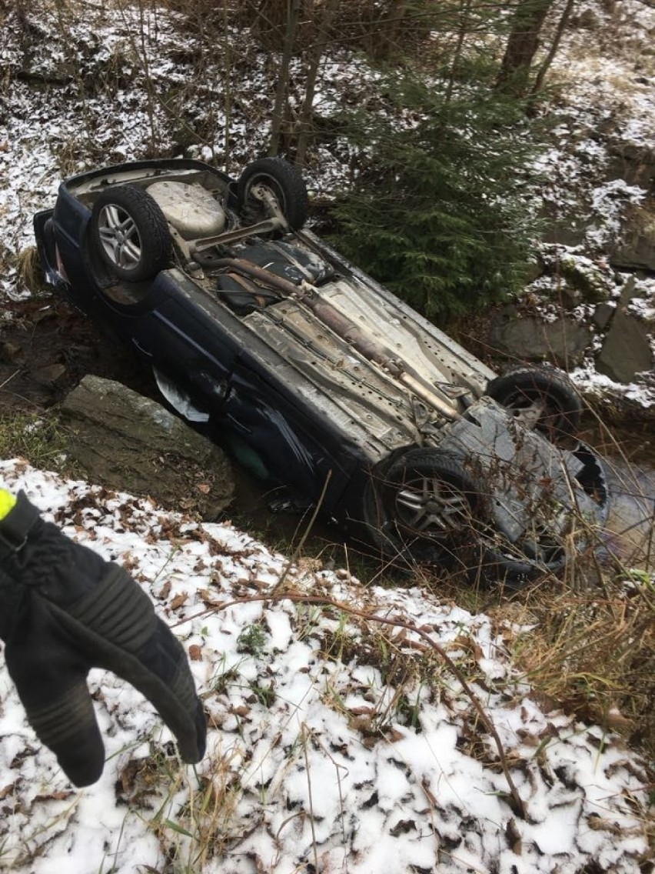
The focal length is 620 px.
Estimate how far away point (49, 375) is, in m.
5.809
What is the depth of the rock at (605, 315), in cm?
693.8
